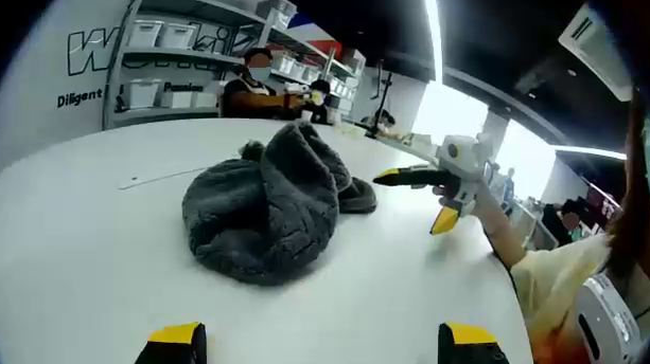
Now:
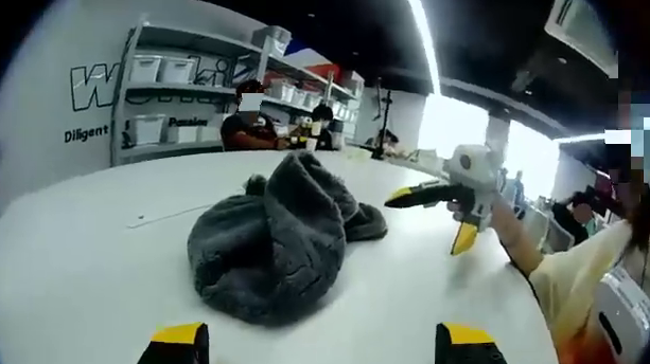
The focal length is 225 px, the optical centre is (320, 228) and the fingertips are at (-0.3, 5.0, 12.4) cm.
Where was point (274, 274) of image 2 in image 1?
[269, 236]
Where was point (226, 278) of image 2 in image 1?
[219, 239]
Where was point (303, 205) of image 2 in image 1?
[300, 173]
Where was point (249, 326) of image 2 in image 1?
[244, 285]
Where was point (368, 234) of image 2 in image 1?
[357, 207]
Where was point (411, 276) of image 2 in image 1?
[397, 252]
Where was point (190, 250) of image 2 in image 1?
[185, 210]
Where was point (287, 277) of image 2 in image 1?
[282, 239]
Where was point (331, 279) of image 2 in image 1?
[322, 245]
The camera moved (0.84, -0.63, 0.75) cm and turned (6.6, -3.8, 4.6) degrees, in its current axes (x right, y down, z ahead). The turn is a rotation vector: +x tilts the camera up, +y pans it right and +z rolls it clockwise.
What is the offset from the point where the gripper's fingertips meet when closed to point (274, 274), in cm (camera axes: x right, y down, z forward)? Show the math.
In image 1: (269, 236)
Lens distortion: too large to triangulate
Depth ~ 17.5 cm
Right of the camera ~ -3.8 cm
Down from the camera ~ 3.7 cm
From the fingertips = (right, down, depth) - fingertips = (-3.8, 3.7, 17.5) - (-0.3, 5.0, 12.4) = (-3.5, -1.3, 5.1) cm
Would the fingertips close on that exact spot? no
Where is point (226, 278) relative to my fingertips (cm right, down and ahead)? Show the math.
In image 1: (219, 239)
Lens distortion: too large to triangulate
Depth ~ 16.9 cm
Right of the camera ~ -7.7 cm
Down from the camera ~ 4.1 cm
From the fingertips = (right, down, depth) - fingertips = (-7.7, 4.1, 16.9) - (-0.3, 5.0, 12.4) = (-7.4, -0.9, 4.5) cm
Would the fingertips close on that exact spot? no
